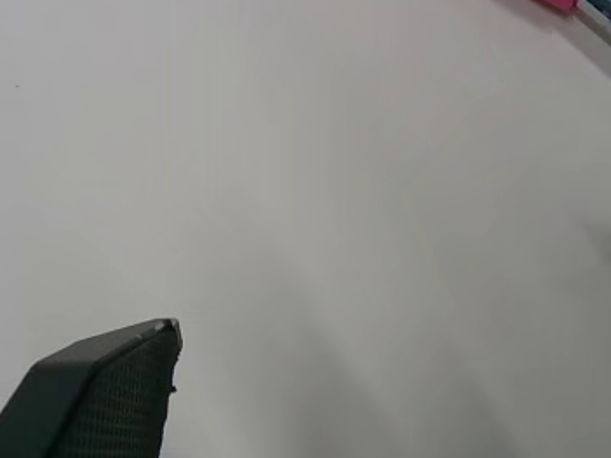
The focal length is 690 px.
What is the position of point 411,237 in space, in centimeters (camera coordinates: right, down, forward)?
(2.4, 0.2, 15.6)

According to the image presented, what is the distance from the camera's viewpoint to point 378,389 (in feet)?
0.467

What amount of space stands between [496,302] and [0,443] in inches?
4.19

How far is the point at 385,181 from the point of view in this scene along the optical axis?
0.164 meters

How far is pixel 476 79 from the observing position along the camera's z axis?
0.563 ft

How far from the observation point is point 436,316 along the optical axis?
0.146m

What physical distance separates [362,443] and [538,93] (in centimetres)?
9.4

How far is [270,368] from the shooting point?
0.150 meters

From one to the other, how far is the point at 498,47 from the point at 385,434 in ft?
0.331

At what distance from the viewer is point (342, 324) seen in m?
0.151

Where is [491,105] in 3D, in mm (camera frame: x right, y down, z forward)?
(46, -30, 168)

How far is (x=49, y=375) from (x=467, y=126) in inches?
4.78

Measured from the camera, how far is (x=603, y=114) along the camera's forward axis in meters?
0.159

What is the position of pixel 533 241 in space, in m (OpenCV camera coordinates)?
(0.051, 0.003, 0.149)

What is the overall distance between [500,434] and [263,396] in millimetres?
51

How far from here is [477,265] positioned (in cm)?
14.9

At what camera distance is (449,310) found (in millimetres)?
146

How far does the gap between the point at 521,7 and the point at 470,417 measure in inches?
4.19
